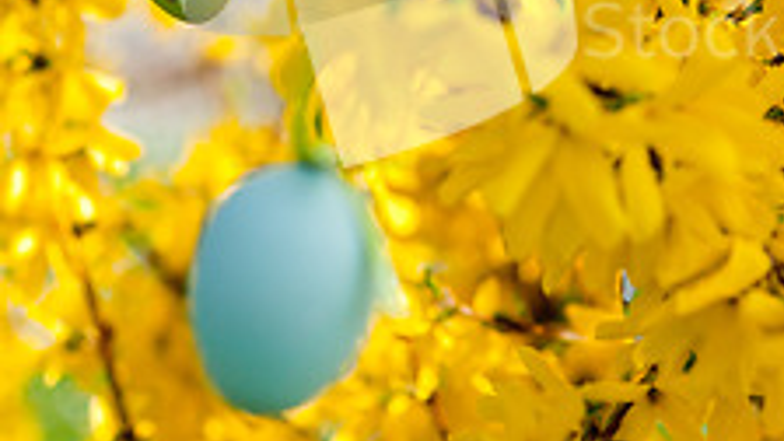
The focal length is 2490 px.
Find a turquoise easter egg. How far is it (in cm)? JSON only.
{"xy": [285, 288], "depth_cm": 58.4}
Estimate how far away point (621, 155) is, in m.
0.581
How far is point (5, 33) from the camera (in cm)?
87.5
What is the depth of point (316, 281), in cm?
58.5
